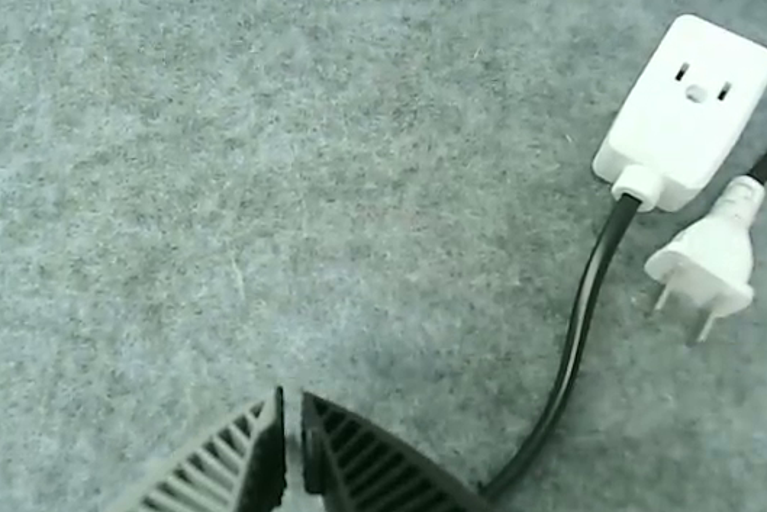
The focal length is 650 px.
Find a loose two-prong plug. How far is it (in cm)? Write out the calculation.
Pixel: (703, 264)
Edges: (688, 227), (753, 296)
Size in the image = sqrt((753 - 688)**2 + (296 - 227)**2) = 95 px
Actual size ~ 2.4 cm
Distance = focal length * actual size / size in the image = 650 * 2.4 / 95 = 16.4 cm
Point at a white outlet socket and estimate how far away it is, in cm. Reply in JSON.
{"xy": [686, 110], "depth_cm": 17.3}
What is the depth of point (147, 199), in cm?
19.1
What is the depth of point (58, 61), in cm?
20.9
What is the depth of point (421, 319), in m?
0.176
